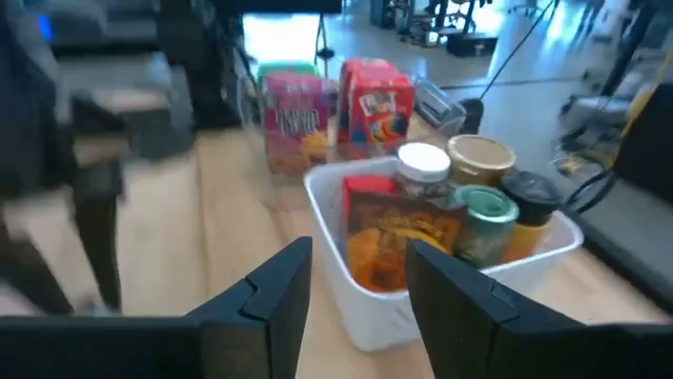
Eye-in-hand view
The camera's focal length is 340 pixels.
Is distance camera to point [362, 93] smaller than 0.2 metres? Write 1 for yes and 0 for no.
Answer:
0
Is distance camera to point [582, 190] smaller than 1.3 metres? Write 1 for yes and 0 for no.
Answer:
0
Is distance camera to point [379, 20] smaller than 10 metres? Write 1 for yes and 0 for no.
Answer:
1
Is distance camera to point [646, 141] smaller than 0.9 metres? Write 1 for yes and 0 for no.
Answer:
0
Is distance camera to point [81, 39] smaller than 0.44 metres? Write 1 for yes and 0 for no.
Answer:
0
Is distance camera to point [644, 175] smaller than 2.9 metres? Write 1 for yes and 0 for no.
Answer:
1
How far away from the viewer does point [661, 97] sit, in meters? A rough figure will do.
Answer:
1.8 metres
